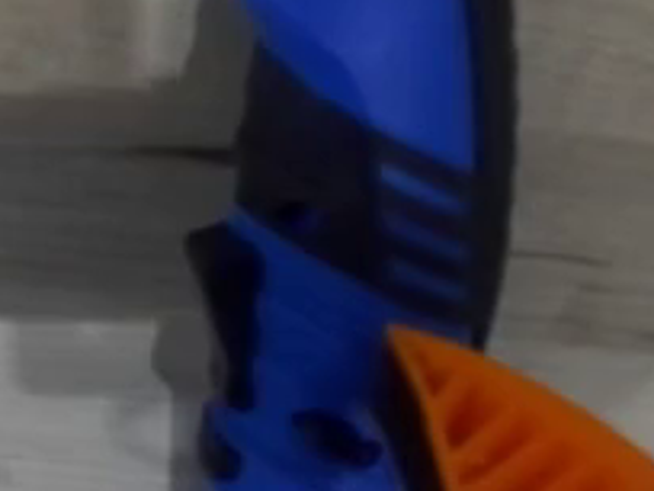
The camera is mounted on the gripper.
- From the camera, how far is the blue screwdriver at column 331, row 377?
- 20.3 cm.
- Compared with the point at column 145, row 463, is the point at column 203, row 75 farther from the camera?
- No.
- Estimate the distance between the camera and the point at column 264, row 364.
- 19.8 cm.
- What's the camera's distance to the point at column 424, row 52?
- 18.2 cm.
